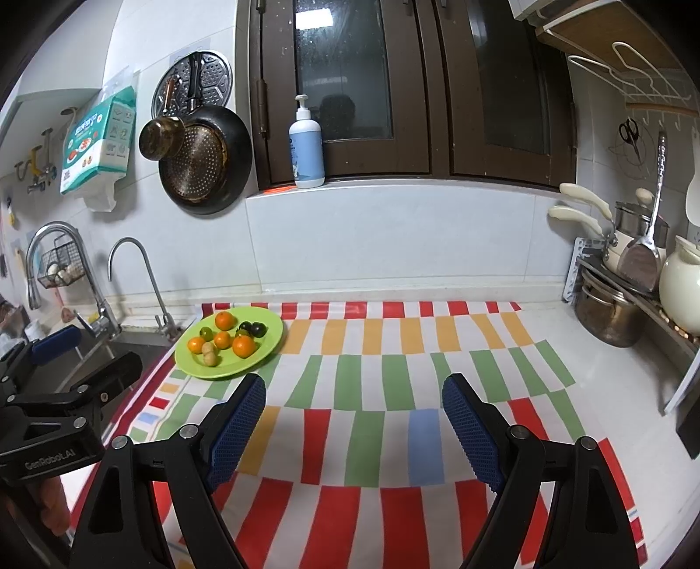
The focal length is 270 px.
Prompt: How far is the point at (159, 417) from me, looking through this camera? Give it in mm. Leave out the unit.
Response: 301

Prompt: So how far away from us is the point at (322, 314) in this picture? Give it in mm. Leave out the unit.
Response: 539

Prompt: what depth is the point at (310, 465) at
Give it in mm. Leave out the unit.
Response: 257

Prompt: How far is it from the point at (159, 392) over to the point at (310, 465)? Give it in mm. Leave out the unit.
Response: 297

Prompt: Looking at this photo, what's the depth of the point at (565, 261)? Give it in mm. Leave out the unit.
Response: 491

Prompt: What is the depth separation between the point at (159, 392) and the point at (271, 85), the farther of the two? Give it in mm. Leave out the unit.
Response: 56

